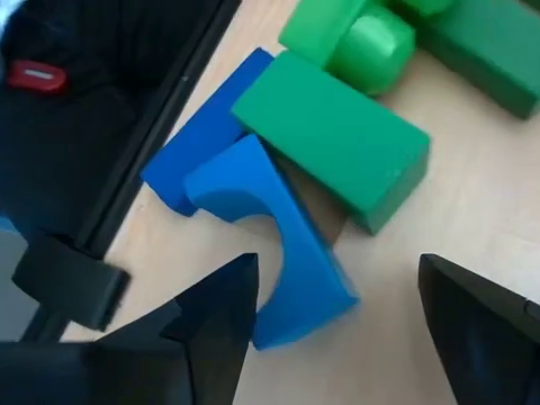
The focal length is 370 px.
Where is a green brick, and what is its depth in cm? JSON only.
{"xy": [338, 146], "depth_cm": 10.5}
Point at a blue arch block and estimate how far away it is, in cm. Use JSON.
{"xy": [307, 270], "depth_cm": 10.0}
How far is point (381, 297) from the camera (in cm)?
12.0
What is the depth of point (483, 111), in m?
0.128
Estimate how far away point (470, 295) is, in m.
0.077
